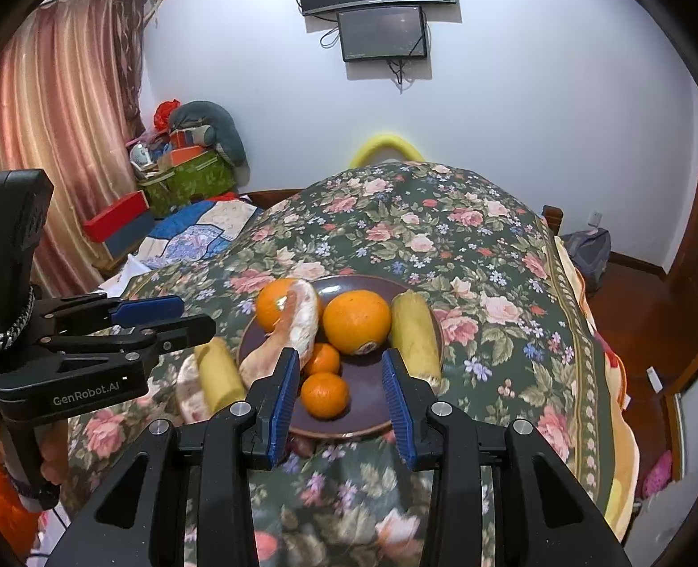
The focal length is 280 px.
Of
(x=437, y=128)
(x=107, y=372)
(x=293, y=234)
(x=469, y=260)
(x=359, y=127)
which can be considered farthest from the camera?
(x=359, y=127)

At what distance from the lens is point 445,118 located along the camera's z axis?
1105mm

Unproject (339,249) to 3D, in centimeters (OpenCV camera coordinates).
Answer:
(-1.4, -5.2, 42.5)

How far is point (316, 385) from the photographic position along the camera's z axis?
0.194 meters

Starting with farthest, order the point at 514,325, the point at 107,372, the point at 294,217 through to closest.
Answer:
the point at 294,217
the point at 514,325
the point at 107,372

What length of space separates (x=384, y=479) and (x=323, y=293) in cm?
20.6

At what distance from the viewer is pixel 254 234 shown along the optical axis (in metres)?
0.556

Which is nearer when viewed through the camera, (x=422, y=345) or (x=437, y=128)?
(x=422, y=345)

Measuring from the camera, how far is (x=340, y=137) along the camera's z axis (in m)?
1.323

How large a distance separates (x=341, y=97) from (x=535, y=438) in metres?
1.492

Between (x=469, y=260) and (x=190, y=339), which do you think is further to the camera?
(x=469, y=260)

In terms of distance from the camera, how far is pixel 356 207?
1.689 ft

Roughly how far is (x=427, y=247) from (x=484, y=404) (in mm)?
262

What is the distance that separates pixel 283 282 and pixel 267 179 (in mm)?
1553

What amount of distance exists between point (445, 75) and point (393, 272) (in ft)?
3.918

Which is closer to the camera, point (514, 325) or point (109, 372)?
point (109, 372)

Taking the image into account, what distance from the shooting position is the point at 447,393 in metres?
0.208

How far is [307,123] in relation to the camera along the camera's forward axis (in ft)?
4.301

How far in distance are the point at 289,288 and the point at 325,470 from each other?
151mm

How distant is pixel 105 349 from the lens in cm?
8.7

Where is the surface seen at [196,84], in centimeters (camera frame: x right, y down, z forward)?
(-96.8, -130.8, 123.5)

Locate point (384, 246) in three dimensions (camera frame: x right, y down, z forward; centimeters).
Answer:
(5.3, -5.6, 41.1)

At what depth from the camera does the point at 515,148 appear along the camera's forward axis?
1074 millimetres
